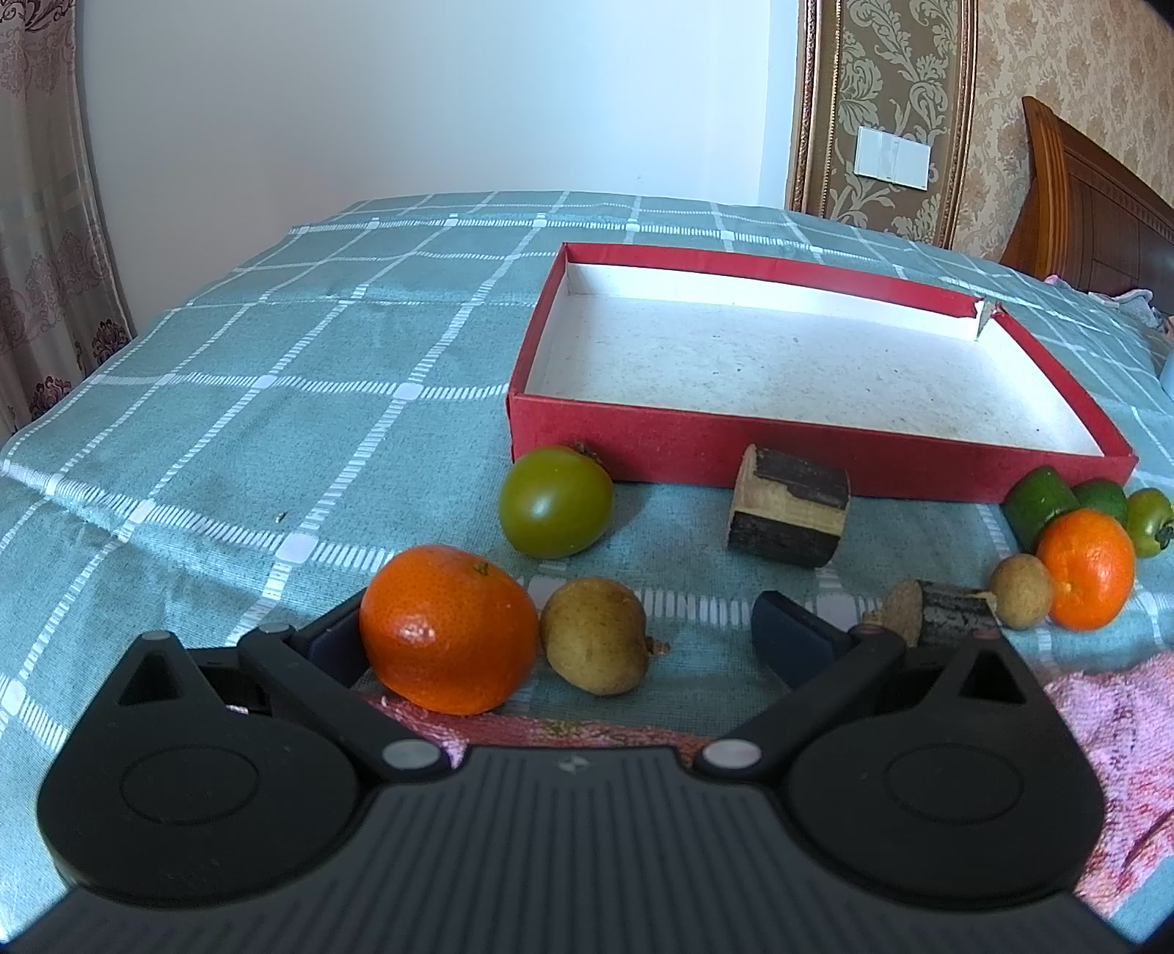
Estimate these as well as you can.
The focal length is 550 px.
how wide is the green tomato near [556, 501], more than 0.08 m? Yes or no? No
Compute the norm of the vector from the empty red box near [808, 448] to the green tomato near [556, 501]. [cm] It comes to 8.8 cm.
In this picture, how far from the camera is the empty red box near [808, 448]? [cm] Approximately 17.5 cm.
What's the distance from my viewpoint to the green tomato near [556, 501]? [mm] Roughly 155 mm from the viewpoint.
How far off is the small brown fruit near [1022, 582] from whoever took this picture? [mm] About 132 mm from the camera.
